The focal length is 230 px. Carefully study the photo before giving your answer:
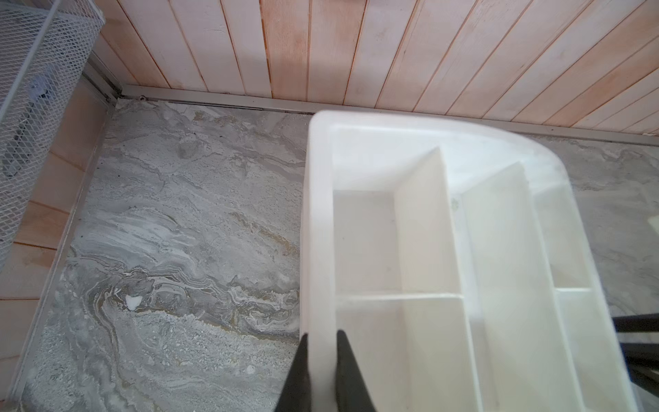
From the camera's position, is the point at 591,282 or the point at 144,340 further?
the point at 144,340

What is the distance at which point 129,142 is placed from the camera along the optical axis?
36.8 cm

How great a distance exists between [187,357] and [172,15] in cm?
42.7

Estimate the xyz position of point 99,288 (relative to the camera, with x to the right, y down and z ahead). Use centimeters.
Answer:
(-29.8, 9.7, 30.7)

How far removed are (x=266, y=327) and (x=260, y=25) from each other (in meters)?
0.39

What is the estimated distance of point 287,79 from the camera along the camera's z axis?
0.40m

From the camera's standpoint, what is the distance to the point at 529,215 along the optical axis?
139 mm

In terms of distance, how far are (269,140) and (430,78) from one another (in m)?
0.29

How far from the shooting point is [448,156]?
0.480ft

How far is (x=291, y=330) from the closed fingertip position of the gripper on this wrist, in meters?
0.24

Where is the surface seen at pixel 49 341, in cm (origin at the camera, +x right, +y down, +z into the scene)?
(-34.1, 15.2, 28.6)

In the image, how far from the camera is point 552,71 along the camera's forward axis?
0.37 metres

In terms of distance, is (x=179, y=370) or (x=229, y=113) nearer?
(x=179, y=370)

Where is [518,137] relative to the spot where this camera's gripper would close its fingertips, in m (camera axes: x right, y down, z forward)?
(0.122, -0.093, 0.049)

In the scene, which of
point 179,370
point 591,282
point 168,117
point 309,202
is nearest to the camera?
point 309,202

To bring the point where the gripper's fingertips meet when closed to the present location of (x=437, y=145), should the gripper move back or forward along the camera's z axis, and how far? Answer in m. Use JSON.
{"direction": "forward", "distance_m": 0.043}

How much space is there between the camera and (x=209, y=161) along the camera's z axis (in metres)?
0.37

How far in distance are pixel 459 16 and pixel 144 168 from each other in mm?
493

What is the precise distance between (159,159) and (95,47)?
186 mm

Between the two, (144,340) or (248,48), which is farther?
(248,48)

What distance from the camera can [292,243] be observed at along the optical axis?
346 millimetres

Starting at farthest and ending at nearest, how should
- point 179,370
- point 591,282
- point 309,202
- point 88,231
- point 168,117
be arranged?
point 168,117
point 88,231
point 179,370
point 591,282
point 309,202

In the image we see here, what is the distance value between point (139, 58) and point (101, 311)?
35.8cm

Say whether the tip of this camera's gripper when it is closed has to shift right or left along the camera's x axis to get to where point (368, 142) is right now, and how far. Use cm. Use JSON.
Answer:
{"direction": "right", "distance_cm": 2.6}

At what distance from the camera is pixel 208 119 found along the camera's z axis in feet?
1.29

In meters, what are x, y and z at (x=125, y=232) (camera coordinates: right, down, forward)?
(-0.283, 0.028, 0.329)

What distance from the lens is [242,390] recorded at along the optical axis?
290mm
